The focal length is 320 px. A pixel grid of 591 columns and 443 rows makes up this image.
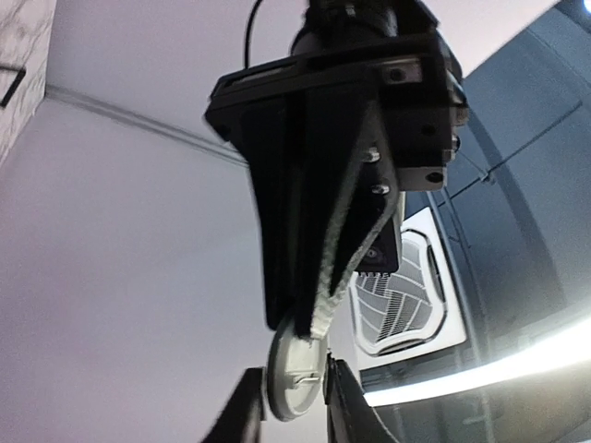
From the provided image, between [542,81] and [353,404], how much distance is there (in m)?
2.723

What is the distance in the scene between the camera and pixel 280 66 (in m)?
0.114

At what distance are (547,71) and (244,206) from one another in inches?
97.70

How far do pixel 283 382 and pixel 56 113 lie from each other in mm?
841

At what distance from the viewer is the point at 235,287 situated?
0.709m

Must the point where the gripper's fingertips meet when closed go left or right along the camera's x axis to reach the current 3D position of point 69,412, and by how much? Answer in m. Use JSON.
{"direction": "left", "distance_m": 0.368}

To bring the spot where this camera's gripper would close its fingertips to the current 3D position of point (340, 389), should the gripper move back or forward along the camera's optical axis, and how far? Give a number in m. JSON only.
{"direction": "back", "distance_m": 0.019}

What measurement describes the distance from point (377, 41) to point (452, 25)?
2.335 feet

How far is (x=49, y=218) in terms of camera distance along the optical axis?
0.514 metres

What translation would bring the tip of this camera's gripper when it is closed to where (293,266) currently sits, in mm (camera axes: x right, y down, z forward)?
(0, -37, 4)

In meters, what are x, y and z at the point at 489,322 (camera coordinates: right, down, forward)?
(1.325, 0.676, 1.725)

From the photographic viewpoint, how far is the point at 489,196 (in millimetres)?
1938

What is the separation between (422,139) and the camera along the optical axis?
0.119m

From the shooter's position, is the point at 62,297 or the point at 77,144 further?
the point at 77,144

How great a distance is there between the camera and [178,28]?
57.5cm

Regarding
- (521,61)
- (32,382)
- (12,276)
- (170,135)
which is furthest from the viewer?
(521,61)

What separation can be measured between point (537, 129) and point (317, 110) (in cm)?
246.5

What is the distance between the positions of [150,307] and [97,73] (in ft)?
1.874

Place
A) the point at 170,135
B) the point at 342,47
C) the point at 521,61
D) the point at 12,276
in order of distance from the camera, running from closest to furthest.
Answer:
the point at 342,47, the point at 12,276, the point at 170,135, the point at 521,61

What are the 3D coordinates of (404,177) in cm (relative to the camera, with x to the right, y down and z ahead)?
(5.1, -1.8, 13.2)

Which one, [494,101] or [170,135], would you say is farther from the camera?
[494,101]

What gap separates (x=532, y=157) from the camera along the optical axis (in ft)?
5.650

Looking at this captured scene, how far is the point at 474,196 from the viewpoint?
203.7 cm

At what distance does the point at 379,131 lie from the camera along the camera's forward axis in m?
0.099

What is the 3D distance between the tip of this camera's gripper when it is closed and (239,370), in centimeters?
59.1

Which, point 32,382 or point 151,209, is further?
point 151,209

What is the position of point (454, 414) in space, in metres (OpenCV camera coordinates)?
(0.914, 1.069, 1.349)
